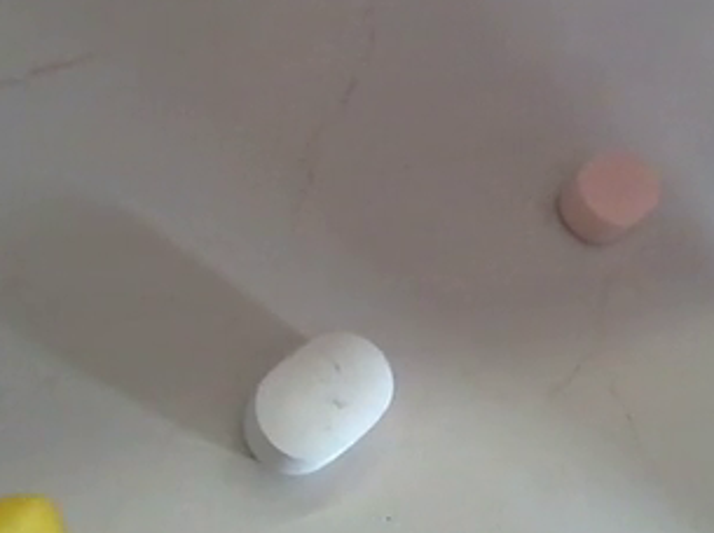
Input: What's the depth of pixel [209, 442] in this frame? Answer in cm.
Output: 35.7 cm.
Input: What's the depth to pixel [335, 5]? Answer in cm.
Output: 49.1 cm.
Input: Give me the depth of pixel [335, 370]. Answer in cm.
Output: 36.7 cm.
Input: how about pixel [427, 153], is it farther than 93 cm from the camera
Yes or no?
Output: No.
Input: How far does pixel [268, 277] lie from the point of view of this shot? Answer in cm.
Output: 39.9 cm.
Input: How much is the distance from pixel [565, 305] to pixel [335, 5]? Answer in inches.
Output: 7.9 in.
